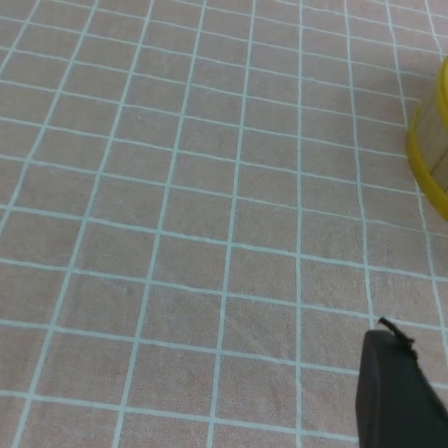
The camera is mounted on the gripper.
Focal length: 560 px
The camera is 0.304 m above the table.
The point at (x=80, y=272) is 0.000 m above the table.
